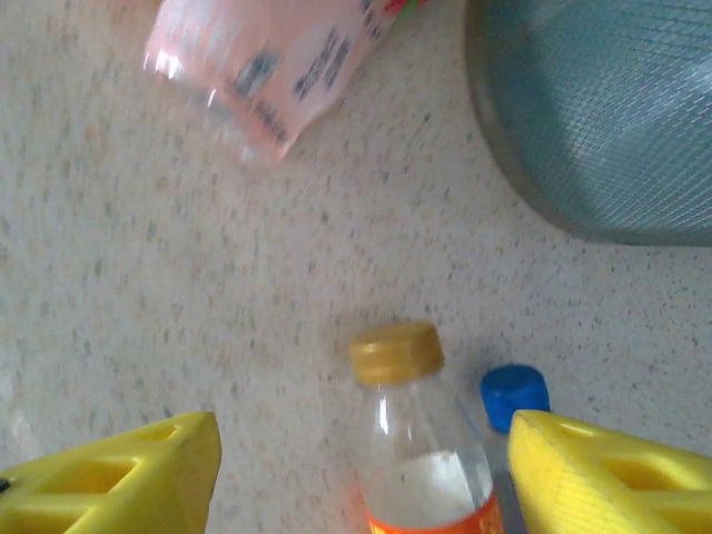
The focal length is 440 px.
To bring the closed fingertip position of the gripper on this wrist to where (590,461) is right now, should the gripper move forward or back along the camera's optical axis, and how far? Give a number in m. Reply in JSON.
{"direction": "back", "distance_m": 0.025}

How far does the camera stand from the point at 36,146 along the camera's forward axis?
0.543ft

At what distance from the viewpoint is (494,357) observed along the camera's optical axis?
239 millimetres

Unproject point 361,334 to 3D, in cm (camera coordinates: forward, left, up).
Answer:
(19.9, -0.2, -2.9)

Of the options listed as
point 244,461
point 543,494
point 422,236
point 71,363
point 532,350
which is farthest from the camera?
point 532,350

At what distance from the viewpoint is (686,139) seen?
0.146m

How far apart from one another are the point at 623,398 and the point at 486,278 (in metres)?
0.130

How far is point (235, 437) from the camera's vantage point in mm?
194

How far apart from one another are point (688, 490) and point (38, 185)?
0.210 meters

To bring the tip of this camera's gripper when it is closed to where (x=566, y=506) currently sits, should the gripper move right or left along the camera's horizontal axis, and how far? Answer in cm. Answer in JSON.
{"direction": "right", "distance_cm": 3.3}

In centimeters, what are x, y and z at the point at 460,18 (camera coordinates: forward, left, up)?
(22.5, -5.3, 13.2)

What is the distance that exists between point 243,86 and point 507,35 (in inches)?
5.07

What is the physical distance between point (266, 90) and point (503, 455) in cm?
19.2

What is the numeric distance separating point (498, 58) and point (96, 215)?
7.48 inches

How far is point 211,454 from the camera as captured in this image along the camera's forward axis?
8.8 cm

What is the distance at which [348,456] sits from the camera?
212mm

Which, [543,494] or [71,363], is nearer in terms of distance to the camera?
[543,494]

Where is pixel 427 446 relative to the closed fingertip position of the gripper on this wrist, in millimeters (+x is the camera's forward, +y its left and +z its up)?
(88, -28, -38)

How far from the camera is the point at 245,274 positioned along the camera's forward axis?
0.193 metres

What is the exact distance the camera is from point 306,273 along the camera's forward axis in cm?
20.3

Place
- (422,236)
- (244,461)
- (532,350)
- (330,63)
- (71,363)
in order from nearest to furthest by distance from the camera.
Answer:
(330,63) < (71,363) < (244,461) < (422,236) < (532,350)

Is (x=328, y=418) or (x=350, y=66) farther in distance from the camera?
(x=328, y=418)

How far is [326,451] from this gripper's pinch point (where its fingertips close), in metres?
0.128

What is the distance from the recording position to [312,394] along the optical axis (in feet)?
0.674

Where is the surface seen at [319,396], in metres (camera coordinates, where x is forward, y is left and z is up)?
(0.207, 0.018, -0.059)

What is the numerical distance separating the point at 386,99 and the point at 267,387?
149 millimetres

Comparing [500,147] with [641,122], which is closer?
[641,122]
